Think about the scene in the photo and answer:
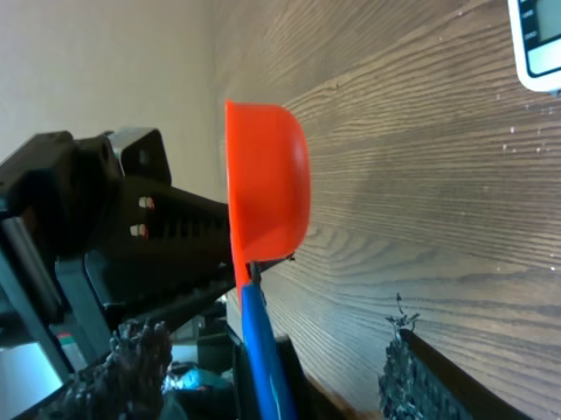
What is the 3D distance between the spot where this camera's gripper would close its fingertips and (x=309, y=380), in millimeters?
438

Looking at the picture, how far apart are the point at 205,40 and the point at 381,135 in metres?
0.62

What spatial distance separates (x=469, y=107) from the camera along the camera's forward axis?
244 mm

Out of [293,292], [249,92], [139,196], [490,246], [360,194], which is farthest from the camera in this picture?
[249,92]

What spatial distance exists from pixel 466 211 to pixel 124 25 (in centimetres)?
75.9

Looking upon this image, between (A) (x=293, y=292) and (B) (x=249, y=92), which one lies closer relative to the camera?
(A) (x=293, y=292)

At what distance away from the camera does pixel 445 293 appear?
0.892 ft

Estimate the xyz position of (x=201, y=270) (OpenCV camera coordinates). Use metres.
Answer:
(-0.030, 0.023, 0.147)

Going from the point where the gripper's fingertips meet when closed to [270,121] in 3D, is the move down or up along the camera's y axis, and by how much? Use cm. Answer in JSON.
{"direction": "up", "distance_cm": 6.6}

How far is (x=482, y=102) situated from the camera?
235 millimetres

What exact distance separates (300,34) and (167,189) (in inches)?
14.07

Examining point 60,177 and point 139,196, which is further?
point 139,196

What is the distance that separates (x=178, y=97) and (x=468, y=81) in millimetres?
683

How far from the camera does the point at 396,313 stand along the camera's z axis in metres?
0.32

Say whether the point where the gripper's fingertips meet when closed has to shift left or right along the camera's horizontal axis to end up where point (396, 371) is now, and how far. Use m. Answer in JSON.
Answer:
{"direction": "right", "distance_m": 0.027}

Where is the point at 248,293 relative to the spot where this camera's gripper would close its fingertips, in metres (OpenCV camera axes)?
(-0.011, -0.006, 0.035)

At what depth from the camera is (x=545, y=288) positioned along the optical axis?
20.7 centimetres

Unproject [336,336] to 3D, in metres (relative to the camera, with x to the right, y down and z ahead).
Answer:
(0.062, 0.141, 0.423)

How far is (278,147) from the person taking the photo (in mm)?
132

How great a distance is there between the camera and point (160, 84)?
796 mm

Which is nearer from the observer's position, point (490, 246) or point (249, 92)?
point (490, 246)

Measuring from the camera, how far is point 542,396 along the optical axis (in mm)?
211

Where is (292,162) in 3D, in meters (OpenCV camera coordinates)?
(0.004, -0.017, 0.133)

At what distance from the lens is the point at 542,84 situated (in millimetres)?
187

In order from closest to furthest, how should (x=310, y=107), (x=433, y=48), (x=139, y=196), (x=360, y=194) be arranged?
(x=139, y=196) < (x=433, y=48) < (x=360, y=194) < (x=310, y=107)

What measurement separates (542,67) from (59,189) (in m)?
0.22
